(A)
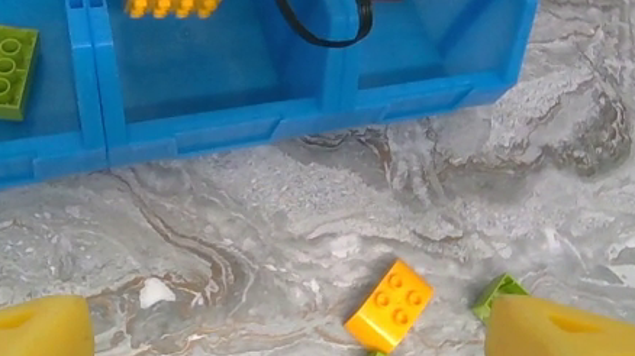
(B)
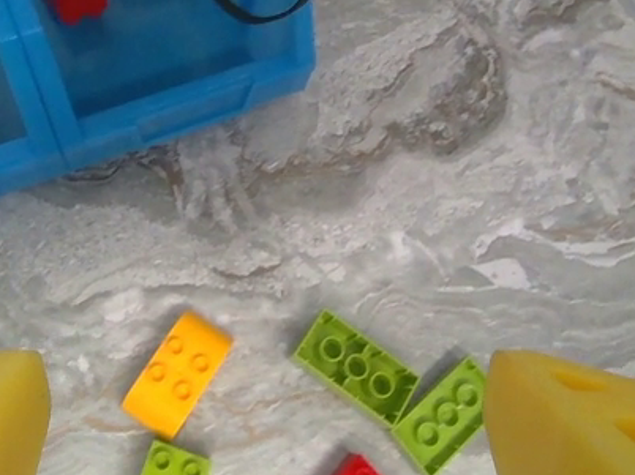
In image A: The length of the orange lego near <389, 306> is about 0.059m.
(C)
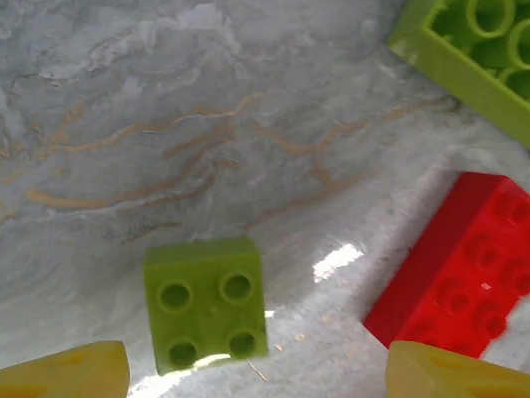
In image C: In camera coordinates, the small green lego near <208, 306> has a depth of 0.104m.
